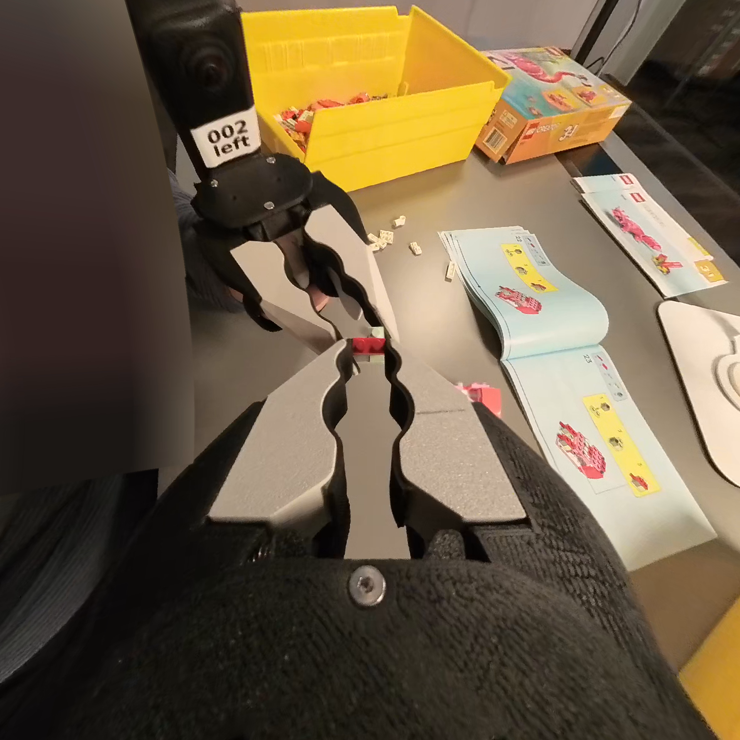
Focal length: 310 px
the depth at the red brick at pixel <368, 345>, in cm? Its depth is about 15 centimetres.
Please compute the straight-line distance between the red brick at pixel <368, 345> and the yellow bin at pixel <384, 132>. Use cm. They're about 33 centimetres apart.
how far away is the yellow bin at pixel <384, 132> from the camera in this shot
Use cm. The camera is 35 centimetres from the yellow bin at pixel <384, 132>.
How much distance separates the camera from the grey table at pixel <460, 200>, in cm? Roughly 43 centimetres from the viewpoint.
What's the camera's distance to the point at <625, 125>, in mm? It's 2285 millimetres away.
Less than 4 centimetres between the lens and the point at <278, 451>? no
